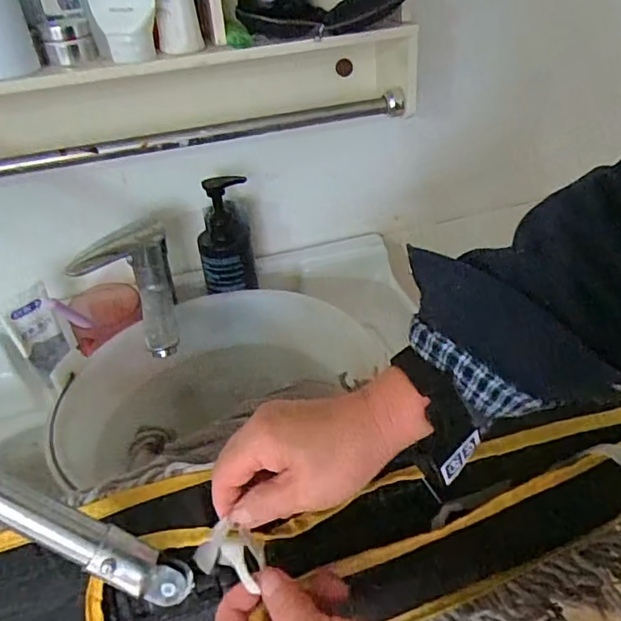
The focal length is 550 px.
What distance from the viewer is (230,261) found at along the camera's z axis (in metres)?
0.62

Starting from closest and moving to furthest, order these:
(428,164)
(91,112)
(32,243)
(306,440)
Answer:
(306,440) < (91,112) < (32,243) < (428,164)

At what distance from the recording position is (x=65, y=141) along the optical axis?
570 mm

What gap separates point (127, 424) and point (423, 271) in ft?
1.29

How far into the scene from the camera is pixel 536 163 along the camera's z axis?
0.81m

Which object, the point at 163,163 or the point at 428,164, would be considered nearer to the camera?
the point at 163,163

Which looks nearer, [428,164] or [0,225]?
[0,225]

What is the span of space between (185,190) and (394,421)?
1.338 feet

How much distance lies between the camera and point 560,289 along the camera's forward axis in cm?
33.6

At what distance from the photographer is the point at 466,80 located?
681 mm

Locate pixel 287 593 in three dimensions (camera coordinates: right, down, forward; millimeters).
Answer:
(-13, 159, 326)

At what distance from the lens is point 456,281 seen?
36.4 centimetres

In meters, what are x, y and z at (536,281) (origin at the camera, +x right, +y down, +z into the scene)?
(0.142, -0.019, 0.345)

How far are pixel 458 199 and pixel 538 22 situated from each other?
0.25 m

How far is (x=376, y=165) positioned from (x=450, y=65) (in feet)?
0.49

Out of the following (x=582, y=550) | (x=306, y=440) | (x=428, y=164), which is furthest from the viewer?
(x=428, y=164)

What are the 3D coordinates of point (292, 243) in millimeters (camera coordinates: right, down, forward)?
(-23, -90, 726)

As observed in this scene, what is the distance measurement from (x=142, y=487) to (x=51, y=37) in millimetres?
374

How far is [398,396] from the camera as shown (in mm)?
332

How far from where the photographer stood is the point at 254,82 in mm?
589

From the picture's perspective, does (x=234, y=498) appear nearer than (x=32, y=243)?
Yes

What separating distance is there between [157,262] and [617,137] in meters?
0.71

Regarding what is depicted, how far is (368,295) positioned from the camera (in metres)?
0.72
